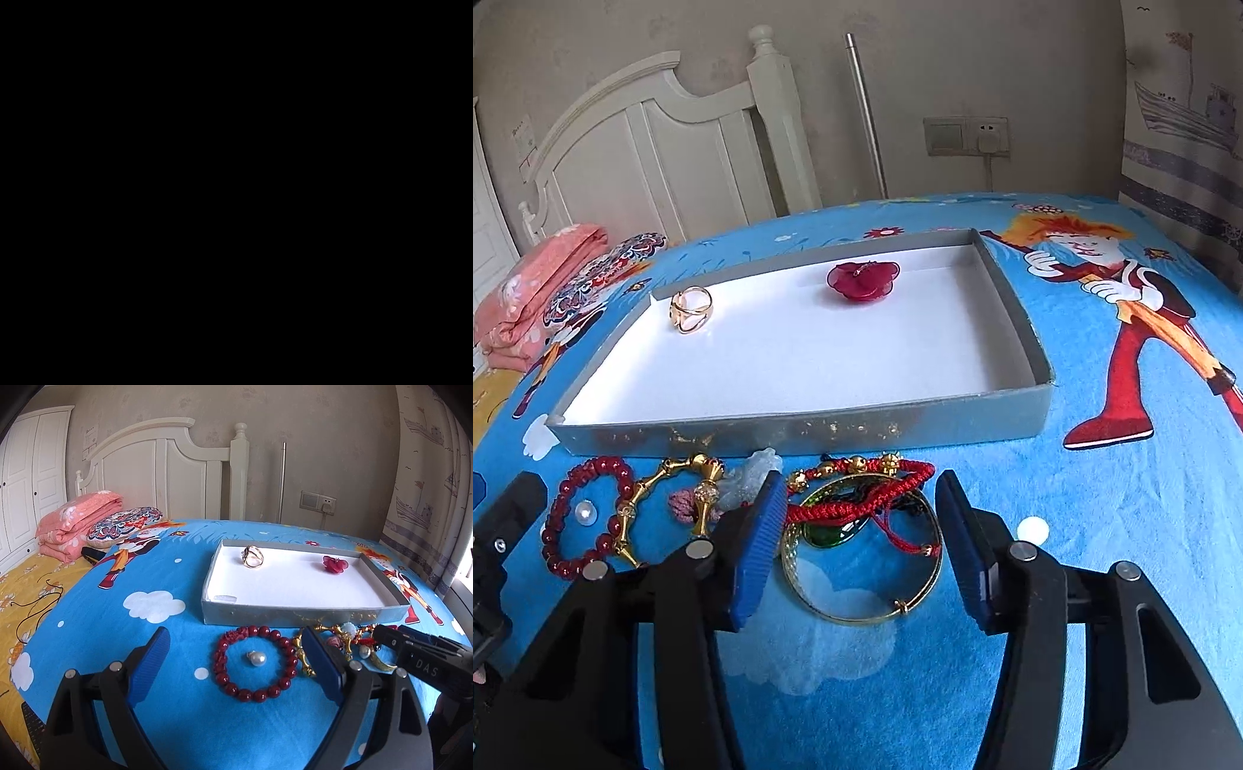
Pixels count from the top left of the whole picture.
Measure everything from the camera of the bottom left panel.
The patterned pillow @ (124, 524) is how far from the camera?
Roughly 0.575 m from the viewpoint.
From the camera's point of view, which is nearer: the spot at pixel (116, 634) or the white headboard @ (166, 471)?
Pretty sure it's the spot at pixel (116, 634).
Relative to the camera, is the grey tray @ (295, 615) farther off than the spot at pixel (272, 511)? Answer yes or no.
No.
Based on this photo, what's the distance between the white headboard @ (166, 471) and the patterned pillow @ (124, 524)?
approx 0.435 m
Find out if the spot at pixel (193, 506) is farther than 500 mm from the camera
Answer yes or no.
Yes.
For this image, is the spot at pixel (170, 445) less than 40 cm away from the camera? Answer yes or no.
No.
